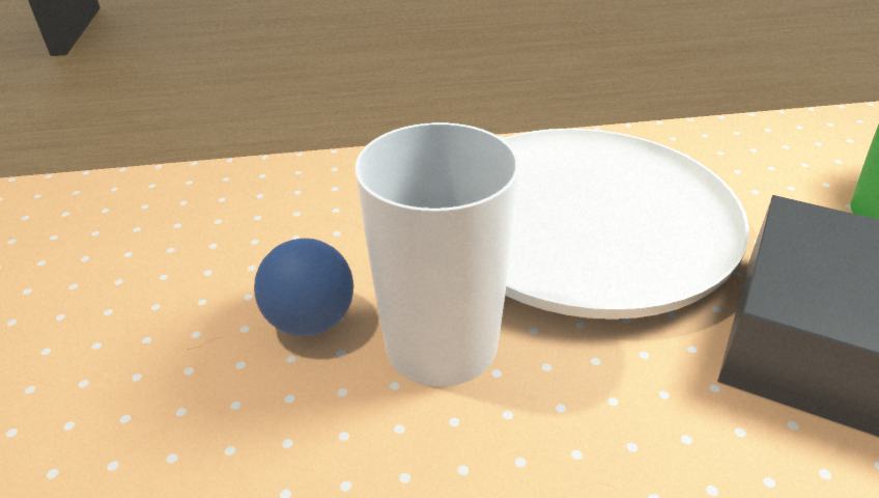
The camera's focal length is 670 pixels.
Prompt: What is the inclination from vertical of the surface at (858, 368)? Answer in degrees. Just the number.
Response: 0

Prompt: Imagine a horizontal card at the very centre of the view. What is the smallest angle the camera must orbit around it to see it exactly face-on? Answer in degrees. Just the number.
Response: 51

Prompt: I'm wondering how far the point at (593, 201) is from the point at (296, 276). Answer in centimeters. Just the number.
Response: 23.3

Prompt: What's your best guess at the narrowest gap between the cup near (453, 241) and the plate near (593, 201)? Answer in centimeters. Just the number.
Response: 0.7

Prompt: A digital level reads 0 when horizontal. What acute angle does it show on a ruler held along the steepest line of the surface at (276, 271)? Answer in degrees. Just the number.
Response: 35

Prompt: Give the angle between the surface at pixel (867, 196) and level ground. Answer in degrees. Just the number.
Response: 86

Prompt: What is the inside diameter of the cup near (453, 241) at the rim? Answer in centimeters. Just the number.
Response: 7.4

